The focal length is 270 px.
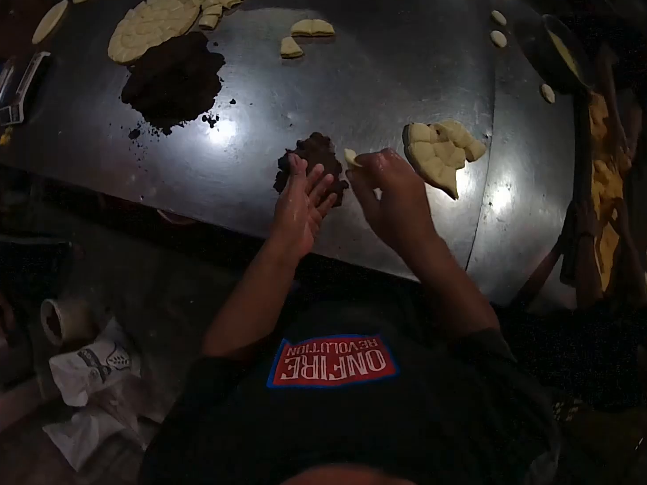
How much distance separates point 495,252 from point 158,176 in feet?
2.86

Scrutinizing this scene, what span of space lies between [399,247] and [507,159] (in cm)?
54.8

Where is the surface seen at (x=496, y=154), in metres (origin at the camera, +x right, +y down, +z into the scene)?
(0.455, -0.229, 0.580)

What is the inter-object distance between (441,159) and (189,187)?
57.8 cm

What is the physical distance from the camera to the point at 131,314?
134.9cm

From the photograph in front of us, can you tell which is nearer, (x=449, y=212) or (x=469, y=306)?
(x=469, y=306)

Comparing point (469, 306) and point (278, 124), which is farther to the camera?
point (278, 124)

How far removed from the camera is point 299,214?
35.9cm

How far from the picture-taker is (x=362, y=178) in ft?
0.99

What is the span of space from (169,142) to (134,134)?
5.57 inches

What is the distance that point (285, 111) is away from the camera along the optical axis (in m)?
0.58

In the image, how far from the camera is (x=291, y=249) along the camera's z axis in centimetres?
36.0

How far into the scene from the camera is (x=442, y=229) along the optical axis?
0.59 metres

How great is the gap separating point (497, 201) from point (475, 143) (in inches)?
6.19

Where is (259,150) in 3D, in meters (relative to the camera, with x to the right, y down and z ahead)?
(-0.138, -0.204, 0.565)

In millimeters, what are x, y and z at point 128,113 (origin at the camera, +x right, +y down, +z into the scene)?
(-552, -378, 563)

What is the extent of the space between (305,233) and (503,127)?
2.127ft

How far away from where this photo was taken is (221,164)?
55.8 cm

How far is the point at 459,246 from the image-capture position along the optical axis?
0.60 meters

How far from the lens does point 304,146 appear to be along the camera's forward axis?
0.52 metres
